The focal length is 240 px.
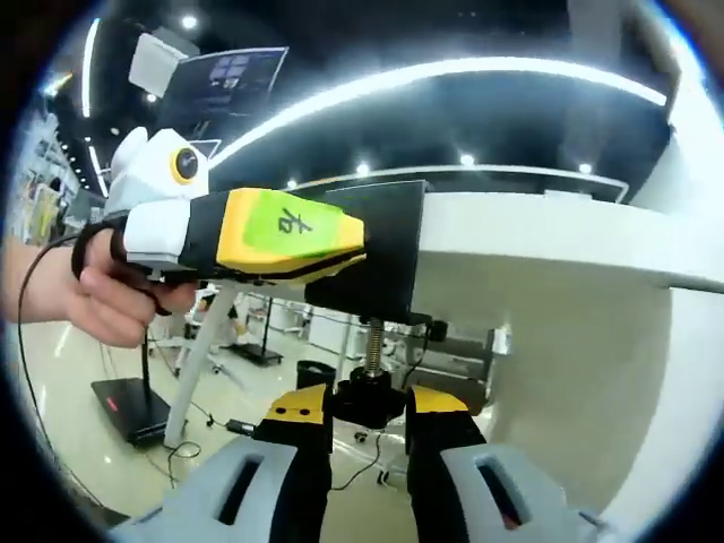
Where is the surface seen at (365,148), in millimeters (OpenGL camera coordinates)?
(-93, 1763, -3088)

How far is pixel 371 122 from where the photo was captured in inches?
101.98

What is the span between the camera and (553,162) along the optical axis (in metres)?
2.336

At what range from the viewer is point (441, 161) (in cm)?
303.6

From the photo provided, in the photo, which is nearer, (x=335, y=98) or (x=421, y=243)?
(x=421, y=243)

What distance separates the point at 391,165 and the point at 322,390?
3693 mm

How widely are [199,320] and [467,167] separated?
3338 millimetres

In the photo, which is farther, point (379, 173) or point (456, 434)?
point (379, 173)

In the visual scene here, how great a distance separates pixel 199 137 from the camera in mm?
677

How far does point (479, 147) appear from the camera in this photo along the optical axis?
2.608 metres

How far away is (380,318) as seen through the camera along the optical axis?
8.3 cm

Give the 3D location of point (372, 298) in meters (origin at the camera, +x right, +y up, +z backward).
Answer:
(0.000, -0.009, -0.085)

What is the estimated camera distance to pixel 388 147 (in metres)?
3.006

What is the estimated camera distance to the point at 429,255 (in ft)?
0.283

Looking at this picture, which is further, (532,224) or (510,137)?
(510,137)

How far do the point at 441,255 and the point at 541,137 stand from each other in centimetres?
330.8

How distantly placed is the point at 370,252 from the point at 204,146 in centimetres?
93.1

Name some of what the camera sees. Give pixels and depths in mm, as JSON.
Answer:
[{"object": "black knob", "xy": [367, 398], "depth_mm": 95}, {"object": "white counter", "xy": [543, 233], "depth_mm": 64}]
